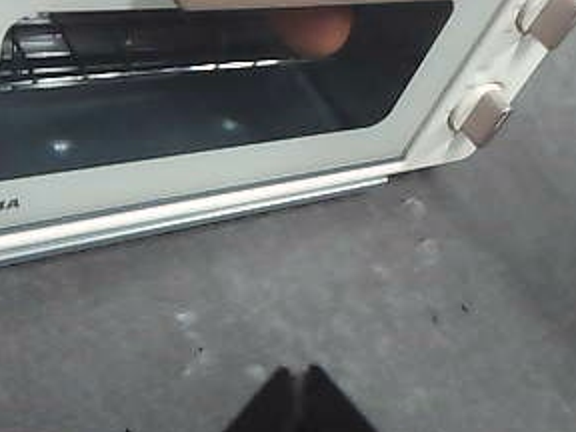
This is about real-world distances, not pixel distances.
The direct distance between the spot at pixel 479,419 and the spot at pixel 421,295 works out to 8 cm.
Measured from the camera, the spot at pixel 451,203 is 59 cm away.
Depth comparison of the spot at pixel 367,293 and the spot at pixel 513,241: the farther is the spot at pixel 513,241.
The distance from the camera to the spot at pixel 421,295 comes out to 52 cm.
Seen from the camera, the spot at pixel 455,419 lies at a depth of 47 cm.
